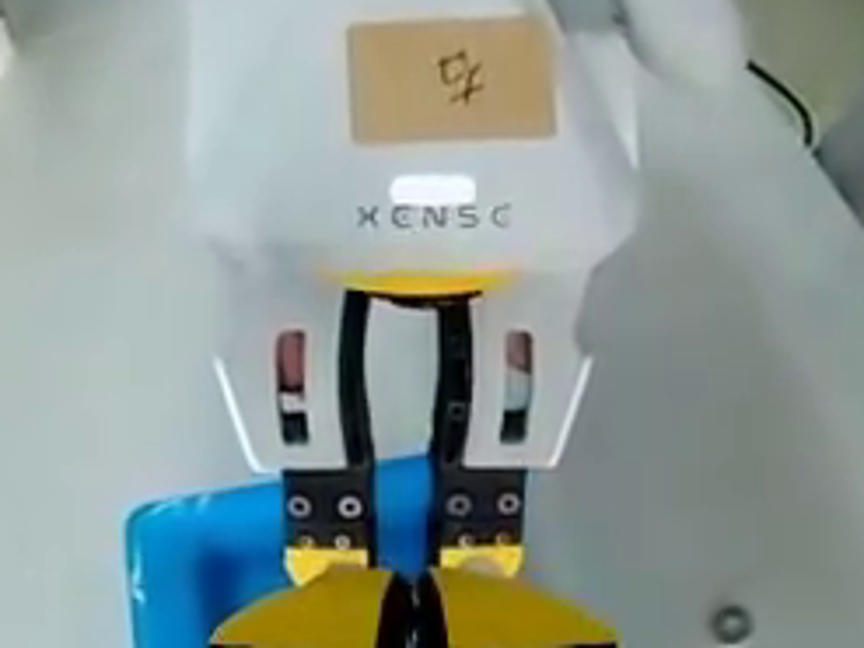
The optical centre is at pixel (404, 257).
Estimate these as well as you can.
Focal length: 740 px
What is the 3D position of the tan sticker relative to the camera, given as x, y, z in centimeters with axes x forward, y left, z up?
9.0, -0.3, 2.0
